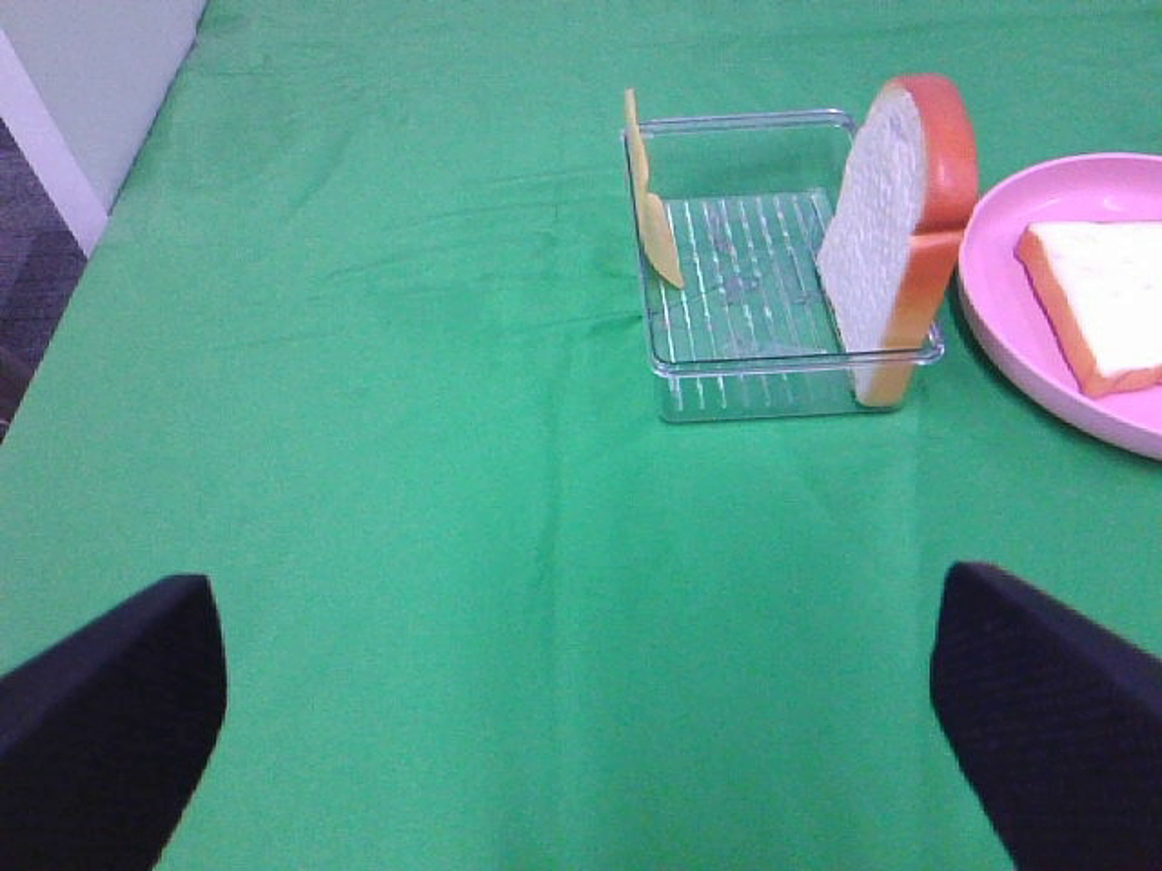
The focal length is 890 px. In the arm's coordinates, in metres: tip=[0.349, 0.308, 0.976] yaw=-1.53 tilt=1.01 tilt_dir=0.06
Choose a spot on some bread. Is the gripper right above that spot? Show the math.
Bread: pixel (905, 204)
Going straight down, the gripper lands: below the picture
Error right in the picture ~ 0.134 m
Error up in the picture ~ 0.241 m
Picture right, in the arm's axes = (cos(yaw), sin(yaw)) = (cos(-1.53), sin(-1.53)) = (0.041, -0.999)
Picture up, in the arm's axes = (-sin(yaw), cos(yaw)) = (0.999, 0.041)
Move = error right * picture right + error up * picture up = 0.134 * (0.041, -0.999) + 0.241 * (0.999, 0.041) = (0.246, -0.124) m
Goal = tip + move = (0.349, 0.308) + (0.246, -0.124) = (0.595, 0.184) m
Length of the move = sqrt(0.246**2 + (-0.124)**2) = 0.275 m
Lined up (within 0.02 m)? 0.275 >= 0.02, so no
